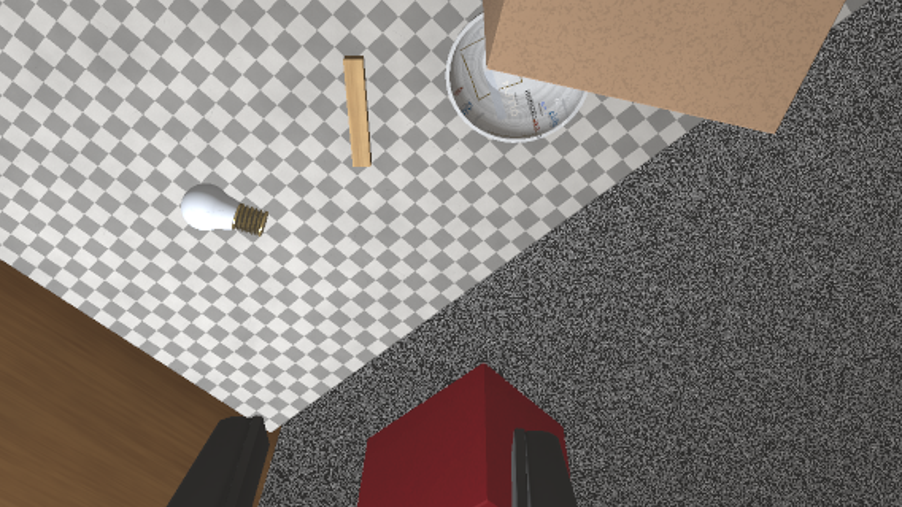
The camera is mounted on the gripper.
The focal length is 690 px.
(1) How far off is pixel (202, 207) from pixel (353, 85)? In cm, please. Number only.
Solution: 17.2
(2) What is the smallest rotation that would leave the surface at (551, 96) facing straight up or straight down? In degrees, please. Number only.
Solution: 37
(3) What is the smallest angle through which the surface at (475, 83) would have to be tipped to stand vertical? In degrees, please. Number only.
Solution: 56
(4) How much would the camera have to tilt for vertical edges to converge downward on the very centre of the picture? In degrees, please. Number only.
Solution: 35
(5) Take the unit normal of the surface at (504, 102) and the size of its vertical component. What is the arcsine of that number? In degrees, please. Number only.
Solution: 59
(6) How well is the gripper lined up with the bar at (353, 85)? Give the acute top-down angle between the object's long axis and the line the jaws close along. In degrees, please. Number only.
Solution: 89
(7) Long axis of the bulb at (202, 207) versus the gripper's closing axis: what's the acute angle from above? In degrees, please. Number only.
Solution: 18
